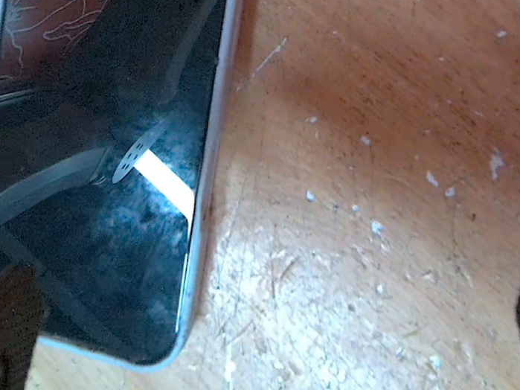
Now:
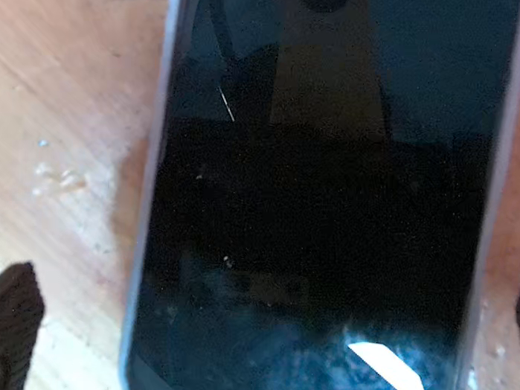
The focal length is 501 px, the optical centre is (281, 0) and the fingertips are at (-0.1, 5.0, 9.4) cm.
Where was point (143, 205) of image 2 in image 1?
out of view
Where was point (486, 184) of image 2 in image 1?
[204, 145]
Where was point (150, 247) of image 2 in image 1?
out of view
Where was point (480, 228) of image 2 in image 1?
[200, 176]
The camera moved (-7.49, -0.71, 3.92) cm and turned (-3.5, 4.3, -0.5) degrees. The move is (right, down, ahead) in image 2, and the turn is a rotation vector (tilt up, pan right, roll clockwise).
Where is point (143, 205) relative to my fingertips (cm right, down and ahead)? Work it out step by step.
Match in image 1: out of view, so can't triangulate
Depth ≈ 11.0 cm
Right of the camera ≈ -3.0 cm
Down from the camera ≈ 4.2 cm
Offset = (right, down, depth) - fingertips = (-3.0, 4.2, 11.0) - (-0.1, 5.0, 9.4) = (-2.9, -0.8, 1.6) cm
Between the fingers? no
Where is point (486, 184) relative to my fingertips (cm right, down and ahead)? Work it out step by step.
Match in image 1: (204, 145)
Lens distortion: small
With the camera's turn undone = (204, 145) rotated by (3.5, -4.3, 0.5) degrees = (165, 113)
Shift in x = 165 - 486 = -321 px
Pixels from centre = 165 - 281 = -116 px
Depth = (focal length * move right - pixels from centre * move ahead) / shift = (501 * (-7.49) - (-116) * 3.92) / (-321) = (-3752.49 - (-454.72)) / (-321) = -3297.77 / (-321) = 10.3 cm
Right of the camera ≈ 4.2 cm
Down from the camera ≈ 3.6 cm
Offset = (right, down, depth) - fingertips = (4.2, 3.6, 10.3) - (-0.1, 5.0, 9.4) = (4.3, -1.4, 0.9) cm
Between the fingers? maybe
